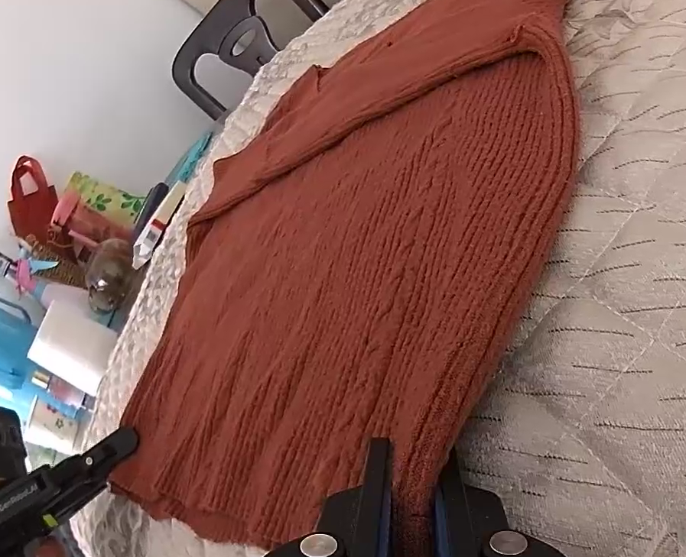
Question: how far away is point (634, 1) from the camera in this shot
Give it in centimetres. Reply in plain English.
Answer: From where the picture was taken, point (634, 1) is about 15.3 centimetres away.

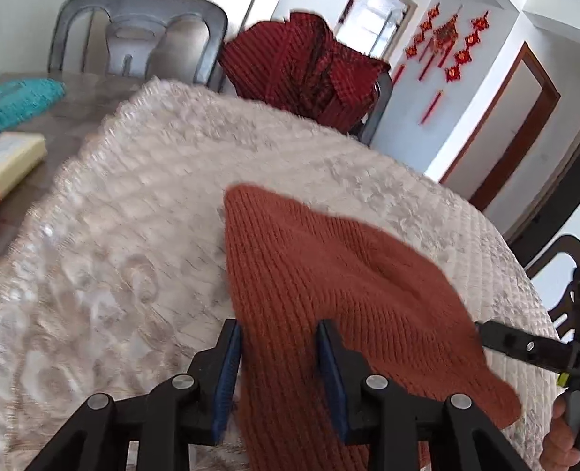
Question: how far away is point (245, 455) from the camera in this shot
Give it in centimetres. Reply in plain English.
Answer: From where the picture was taken, point (245, 455) is about 10.5 centimetres away.

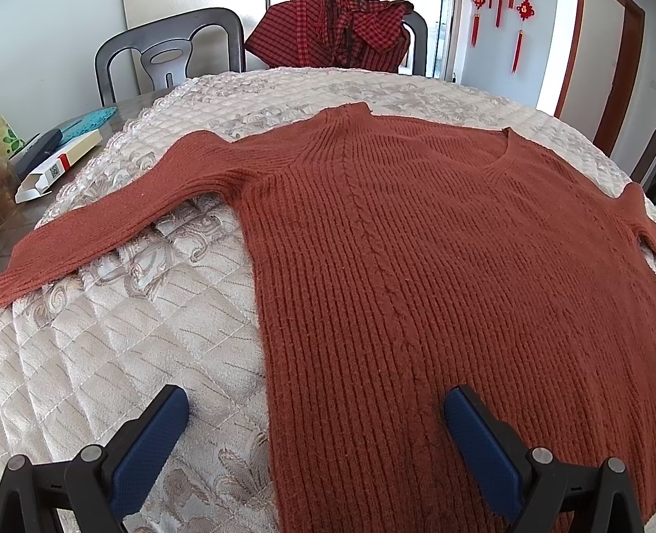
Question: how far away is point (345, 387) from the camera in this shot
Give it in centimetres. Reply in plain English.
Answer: From where the picture was taken, point (345, 387) is about 10.6 centimetres away.

